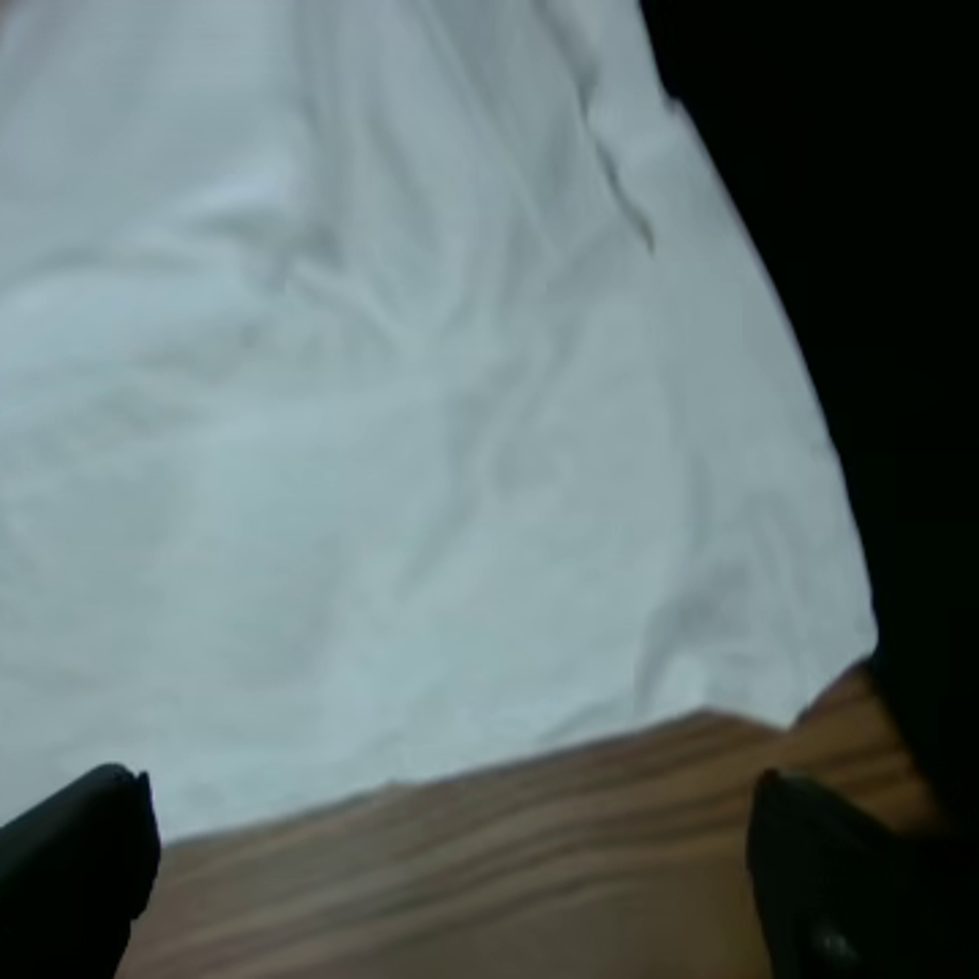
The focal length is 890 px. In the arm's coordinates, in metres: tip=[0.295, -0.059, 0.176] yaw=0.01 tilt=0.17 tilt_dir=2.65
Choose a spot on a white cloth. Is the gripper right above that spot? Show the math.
White cloth: at (208, 433)
Spot straight below the gripper: (546, 393)
Error right in the image ≈ -0.112 m
Error up in the image ≈ -0.019 m
Image right, in the arm's axes = (cos(yaw), sin(yaw)) = (cos(0.01), sin(0.01)) = (1.000, 0.010)
Image up, in the arm's axes = (-sin(yaw), cos(yaw)) = (-0.010, 1.000)
Move = error right * image right + error up * image up = -0.112 * (1.000, 0.010) + (-0.019) * (-0.010, 1.000) = (-0.112, -0.020) m
Target = tip + move = (0.295, -0.059) + (-0.112, -0.020) = (0.183, -0.079) m
Distance to move = sqrt((-0.112)^2 + (-0.020)^2) = 0.114 m
Lined up (within 0.02 m)? 0.114 >= 0.02, so no
